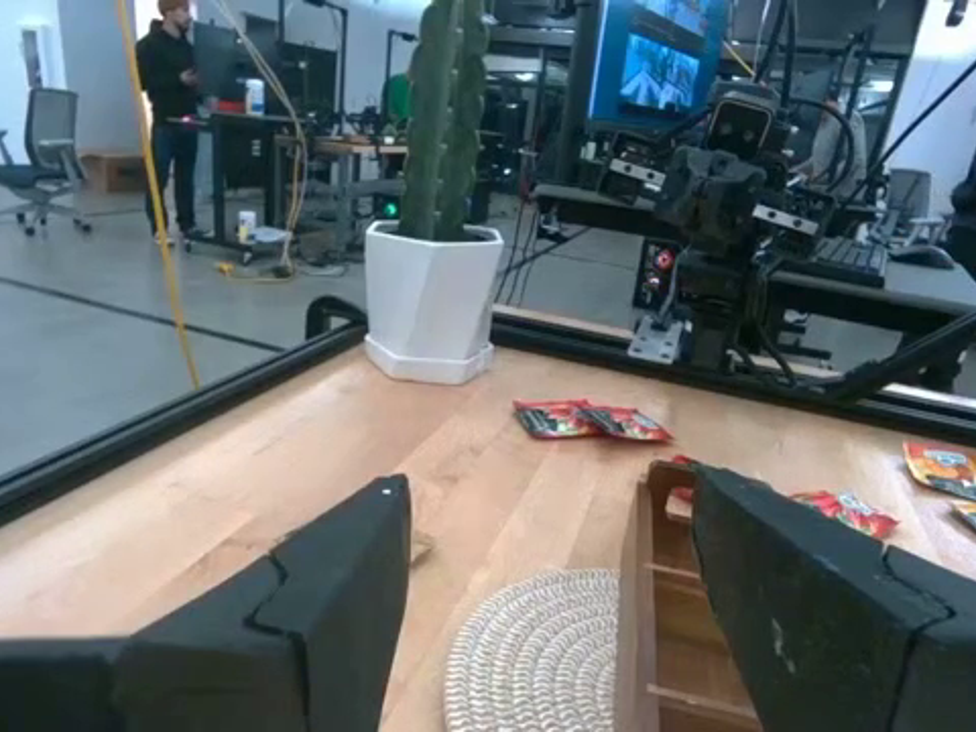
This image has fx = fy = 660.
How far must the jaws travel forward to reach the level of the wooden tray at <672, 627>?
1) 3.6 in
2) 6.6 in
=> 2) 6.6 in
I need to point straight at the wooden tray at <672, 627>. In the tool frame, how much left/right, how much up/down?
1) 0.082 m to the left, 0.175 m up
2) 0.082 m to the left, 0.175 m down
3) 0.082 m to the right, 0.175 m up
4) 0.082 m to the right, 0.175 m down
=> 4) 0.082 m to the right, 0.175 m down
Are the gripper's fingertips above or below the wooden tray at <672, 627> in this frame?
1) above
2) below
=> 1) above
